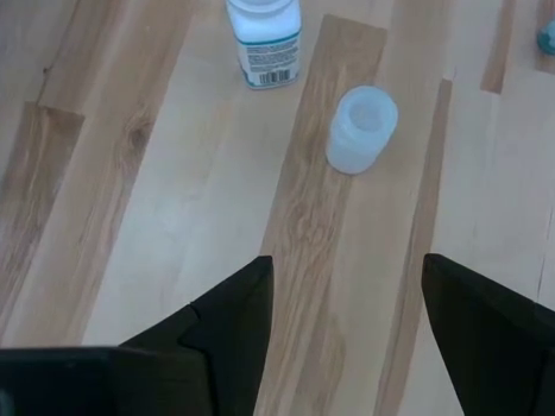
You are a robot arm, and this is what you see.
As viewed by the camera, the printed label sits, relative to the gripper fingers, on the left.
Compared with the jaws, the white bottle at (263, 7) is further to the left in the image.
